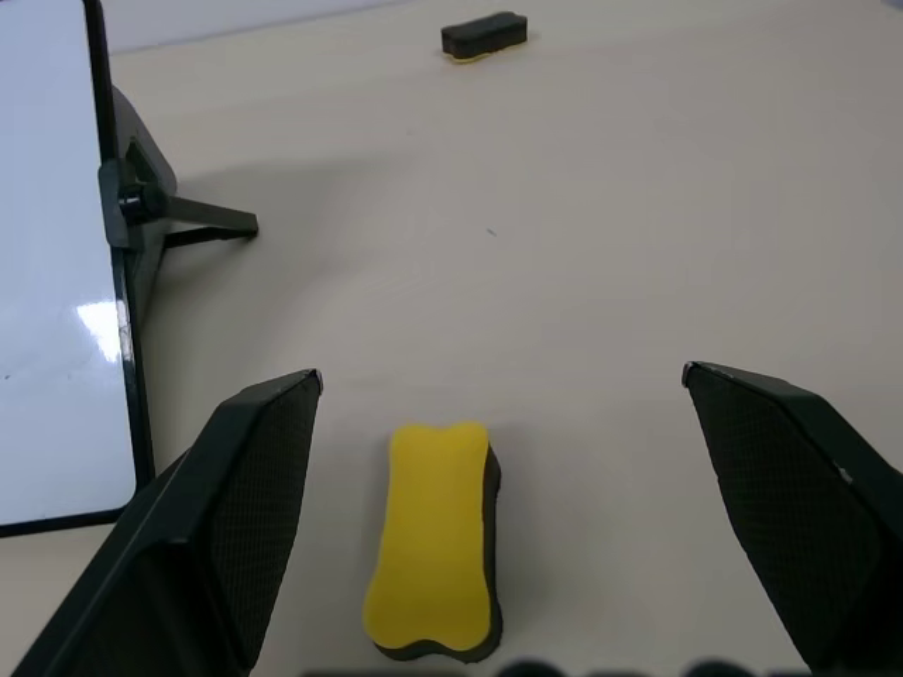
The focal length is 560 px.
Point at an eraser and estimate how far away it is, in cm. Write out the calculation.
Pixel: (431, 559)
Endpoints: (380, 542), (495, 542)
Size in the image = 495 - 380 = 115 px
Physical size ≈ 3.3 cm
Distance from the camera = focal length × physical size / size in the image = 560 × 3.3 / 115 = 16.1 cm
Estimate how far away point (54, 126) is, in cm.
20.2
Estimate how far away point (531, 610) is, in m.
0.155
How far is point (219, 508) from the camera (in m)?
0.063
